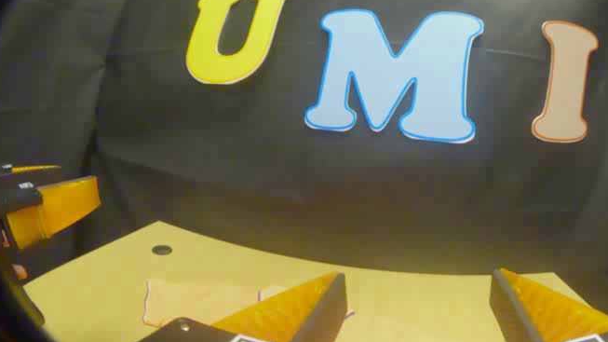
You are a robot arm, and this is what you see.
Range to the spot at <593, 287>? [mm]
427 mm

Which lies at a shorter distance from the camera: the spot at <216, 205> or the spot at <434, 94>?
the spot at <434, 94>

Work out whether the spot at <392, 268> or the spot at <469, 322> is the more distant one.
the spot at <392, 268>

